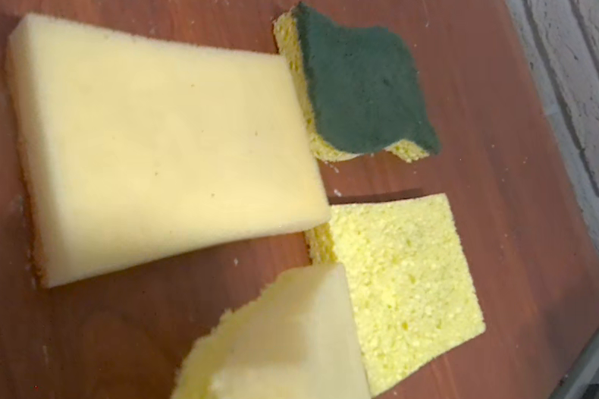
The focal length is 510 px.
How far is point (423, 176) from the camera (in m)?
0.326
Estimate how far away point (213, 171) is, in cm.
17.3
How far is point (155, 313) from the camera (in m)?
0.167
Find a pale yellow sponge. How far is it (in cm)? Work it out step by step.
Pixel: (396, 241)
Opposite edges: (368, 203), (437, 356)
Size in the image = √((437 − 368)² + (356 − 203)²) = 168 px
True size ≈ 7.6 cm
Distance from the camera = focal length × true size ÷ size in the image = 510 × 7.6 ÷ 168 = 23.1 cm
